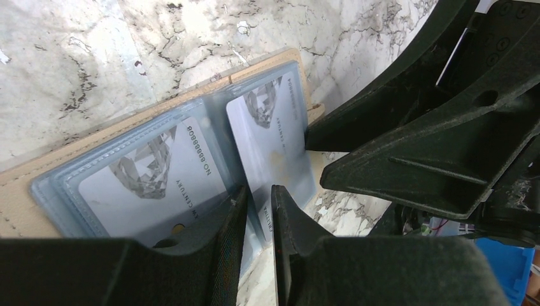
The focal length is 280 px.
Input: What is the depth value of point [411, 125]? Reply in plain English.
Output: The camera is 13.2 cm from point [411, 125].
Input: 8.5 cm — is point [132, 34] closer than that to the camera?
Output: nope
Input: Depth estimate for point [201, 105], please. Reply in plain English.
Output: That's 12.5 cm.
